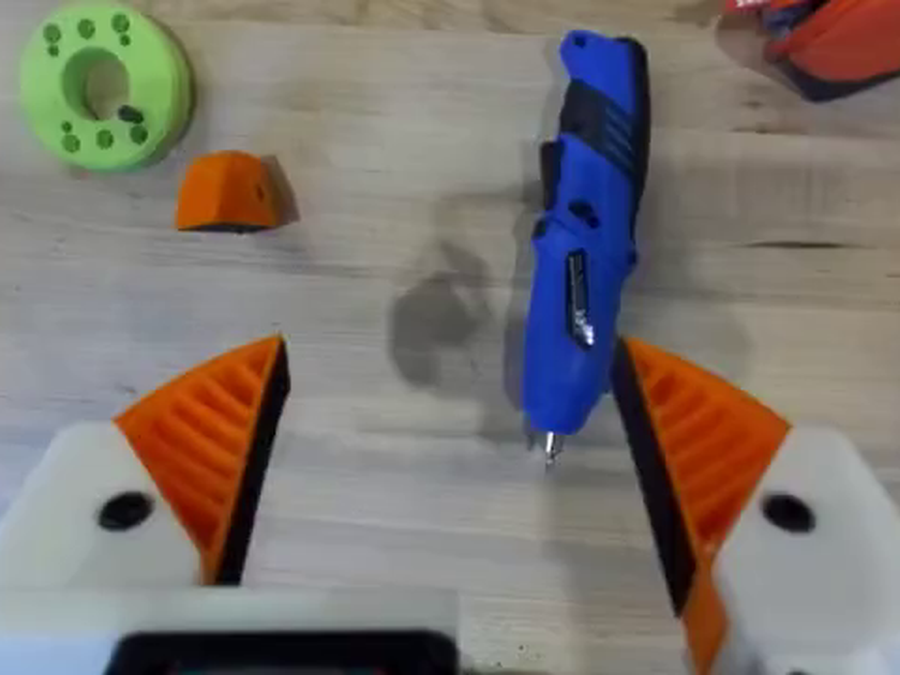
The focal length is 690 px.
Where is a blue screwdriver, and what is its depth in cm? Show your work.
Pixel: (597, 152)
Opposite edges: (560, 452), (607, 38)
Span in the image = sqrt((607 - 560)**2 + (452 - 38)**2) = 417 px
Real span ~ 21.4 cm
Distance from the camera = focal length * real span / span in the image = 690 * 21.4 / 417 = 35.4 cm
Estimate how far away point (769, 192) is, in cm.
37.0
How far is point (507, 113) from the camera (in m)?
0.372
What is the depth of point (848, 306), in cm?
37.5
